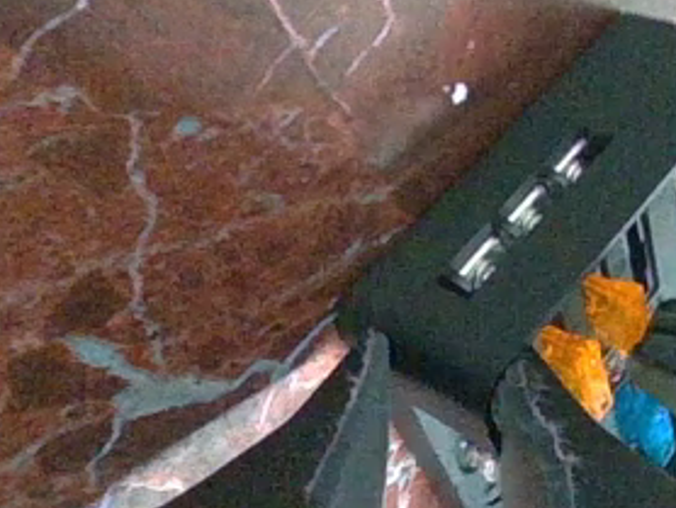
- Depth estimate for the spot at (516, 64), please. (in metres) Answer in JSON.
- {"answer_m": 0.161}
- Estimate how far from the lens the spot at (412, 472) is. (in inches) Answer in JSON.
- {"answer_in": 7.3}
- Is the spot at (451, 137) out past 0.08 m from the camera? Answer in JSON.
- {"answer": true}
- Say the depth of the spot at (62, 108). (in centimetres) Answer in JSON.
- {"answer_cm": 11.1}
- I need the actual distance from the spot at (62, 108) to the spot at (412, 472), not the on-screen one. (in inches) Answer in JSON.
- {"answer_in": 4.1}
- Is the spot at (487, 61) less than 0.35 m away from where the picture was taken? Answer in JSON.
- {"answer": true}
